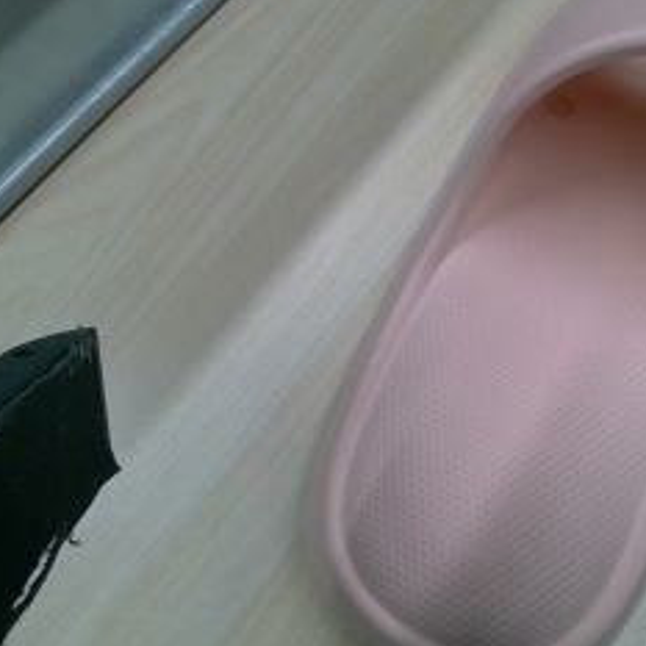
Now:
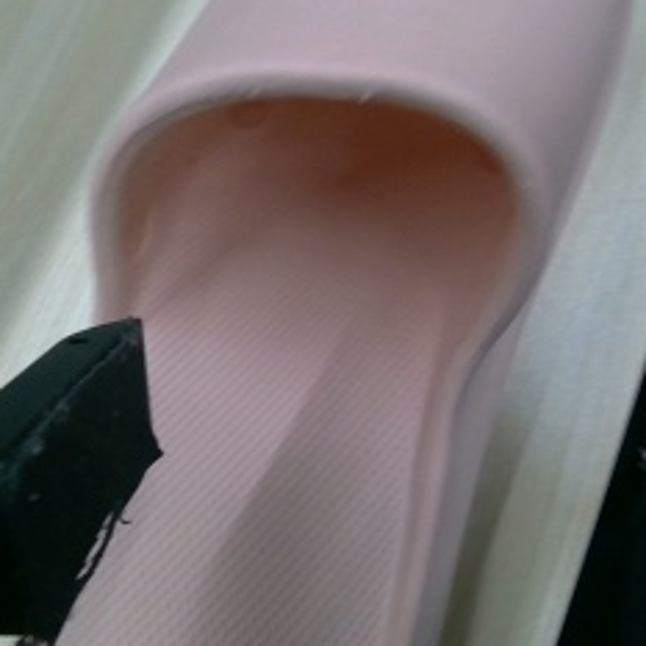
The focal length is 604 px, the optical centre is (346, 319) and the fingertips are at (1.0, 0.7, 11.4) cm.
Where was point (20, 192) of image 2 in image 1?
[342, 137]
